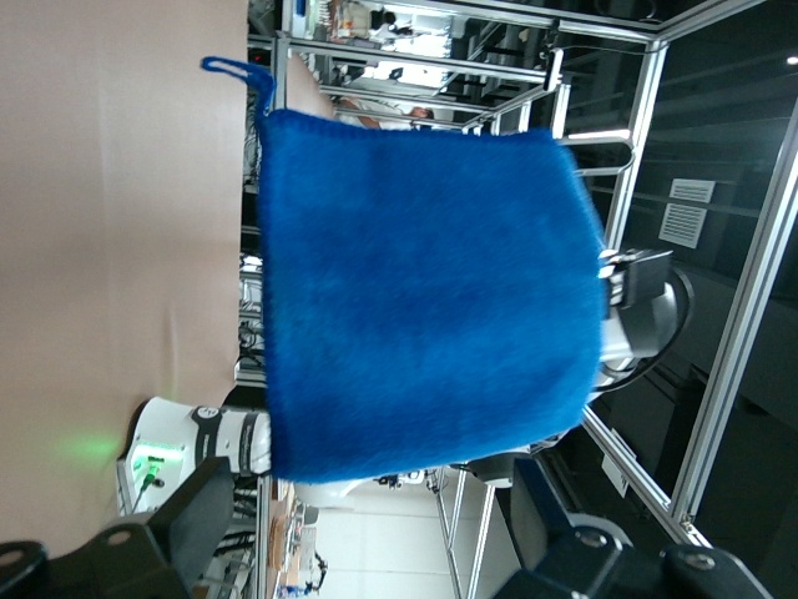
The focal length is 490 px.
Not the length, the width: how wide is the towel @ column 423, row 293? 137 millimetres.
Give me the depth of the towel @ column 423, row 293. 183 millimetres.
